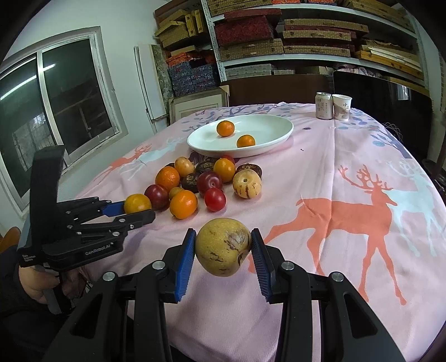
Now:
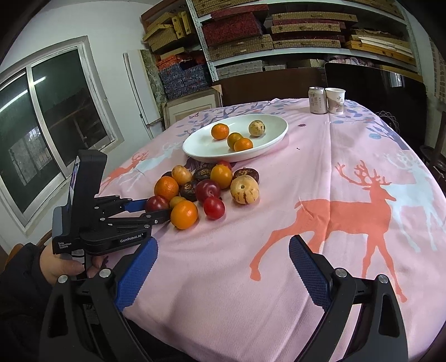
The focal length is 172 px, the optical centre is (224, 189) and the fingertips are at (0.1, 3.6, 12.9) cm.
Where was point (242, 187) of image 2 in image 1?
[245, 180]
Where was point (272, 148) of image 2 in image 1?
[276, 147]
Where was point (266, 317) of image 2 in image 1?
[262, 312]
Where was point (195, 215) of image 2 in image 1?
[194, 205]
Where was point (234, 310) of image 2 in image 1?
[228, 303]
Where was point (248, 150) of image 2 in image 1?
[252, 147]
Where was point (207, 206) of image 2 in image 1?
[208, 197]
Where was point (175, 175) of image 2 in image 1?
[177, 166]
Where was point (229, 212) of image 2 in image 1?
[230, 204]
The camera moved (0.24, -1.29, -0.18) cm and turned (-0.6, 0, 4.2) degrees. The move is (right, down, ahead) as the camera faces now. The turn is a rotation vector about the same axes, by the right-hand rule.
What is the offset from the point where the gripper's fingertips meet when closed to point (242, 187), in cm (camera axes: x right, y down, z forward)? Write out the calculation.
In image 1: (245, 180)
Lens distortion: small
Corrected for the turn = (245, 180) rotated by (0.6, 0, -4.2) degrees = (244, 177)
Shift in y = 177 − 187 = -10 px
Pixels from centre = 177 − 189 = -12 px
Depth = (focal length × move down − pixels from centre × move ahead) ÷ shift = (172 × (-1.29) − (-12) × (-0.18)) ÷ (-10) = (-221.88 − 2.16) ÷ (-10) = -224.04 ÷ (-10) = 22.4 cm
Right of the camera = (x − centre x) × depth ÷ focal length = (242 − 224) × 22.4 ÷ 172 = 2.3 cm
Down from the camera = (y − centre y) × depth ÷ focal length = (187 − 189) × 22.4 ÷ 172 = -0.3 cm
From the fingertips = (right, down, depth) − fingertips = (2.3, -0.3, 22.4) − (0.1, 3.6, 12.9) = (2.2, -3.9, 9.5) cm
Between the fingers? no
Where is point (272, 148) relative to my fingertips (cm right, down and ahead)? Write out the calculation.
In image 1: (276, 147)
Lens distortion: small
Corrected for the turn = (276, 147) rotated by (0.6, 0, -4.2) degrees = (273, 141)
Shift in y = 141 − 148 = -7 px, too small to triangulate
Depth by eye ≈ 33.6 cm
Right of the camera ≈ 9.9 cm
Down from the camera ≈ -8.4 cm
From the fingertips = (right, down, depth) − fingertips = (9.9, -8.4, 33.6) − (0.1, 3.6, 12.9) = (9.8, -12.0, 20.7) cm
Between the fingers? no
